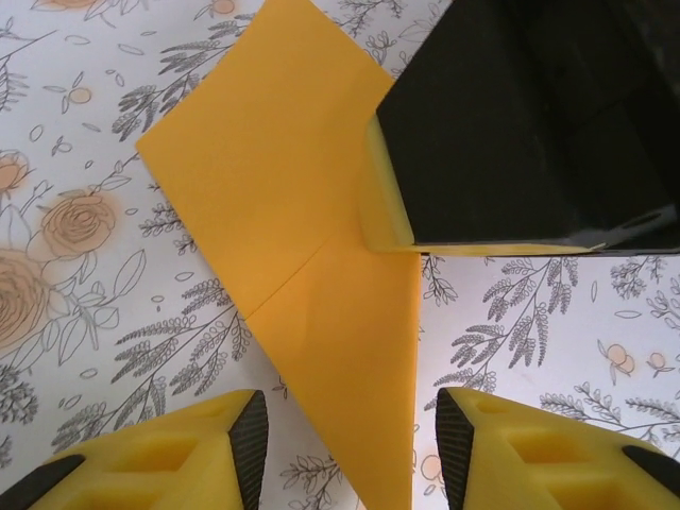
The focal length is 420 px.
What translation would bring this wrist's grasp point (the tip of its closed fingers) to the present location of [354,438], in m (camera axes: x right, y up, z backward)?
(0.002, -0.024, -0.037)

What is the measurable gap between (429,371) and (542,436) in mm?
99

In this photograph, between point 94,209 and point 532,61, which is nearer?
point 532,61

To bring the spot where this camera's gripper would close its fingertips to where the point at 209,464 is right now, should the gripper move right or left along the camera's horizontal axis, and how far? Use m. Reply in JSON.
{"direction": "left", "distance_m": 0.022}

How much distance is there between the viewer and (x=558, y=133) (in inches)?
3.02

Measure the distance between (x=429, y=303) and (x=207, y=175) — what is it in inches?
4.22

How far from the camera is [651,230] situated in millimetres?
82

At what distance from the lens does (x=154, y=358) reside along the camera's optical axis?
0.15m

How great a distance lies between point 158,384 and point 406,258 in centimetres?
10.1

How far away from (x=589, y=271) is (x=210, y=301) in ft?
0.57

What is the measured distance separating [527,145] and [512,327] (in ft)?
0.41

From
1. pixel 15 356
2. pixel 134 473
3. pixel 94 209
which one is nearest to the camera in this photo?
pixel 134 473

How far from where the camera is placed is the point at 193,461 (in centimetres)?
6.4

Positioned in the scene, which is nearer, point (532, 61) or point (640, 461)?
point (640, 461)

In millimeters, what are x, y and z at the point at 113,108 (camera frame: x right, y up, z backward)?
(-106, 68, -189)

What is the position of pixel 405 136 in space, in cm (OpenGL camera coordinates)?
(1.4, 2.7, -9.5)

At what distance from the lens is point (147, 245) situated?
0.553ft

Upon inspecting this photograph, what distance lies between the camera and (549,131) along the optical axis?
76mm

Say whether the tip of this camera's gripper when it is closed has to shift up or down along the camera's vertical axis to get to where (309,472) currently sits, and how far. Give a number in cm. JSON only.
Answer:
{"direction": "down", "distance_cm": 4.4}

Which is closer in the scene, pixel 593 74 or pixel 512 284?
pixel 593 74

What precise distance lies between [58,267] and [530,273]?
0.20 m

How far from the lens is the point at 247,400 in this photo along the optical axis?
3.28 inches

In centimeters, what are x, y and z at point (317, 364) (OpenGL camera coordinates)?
(-0.9, -3.7, -13.9)

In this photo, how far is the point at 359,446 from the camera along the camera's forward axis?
0.13 m

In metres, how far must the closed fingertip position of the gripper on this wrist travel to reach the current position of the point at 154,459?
0.04

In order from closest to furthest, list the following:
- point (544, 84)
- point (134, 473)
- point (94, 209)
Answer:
point (134, 473)
point (544, 84)
point (94, 209)

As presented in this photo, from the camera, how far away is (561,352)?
18.1cm
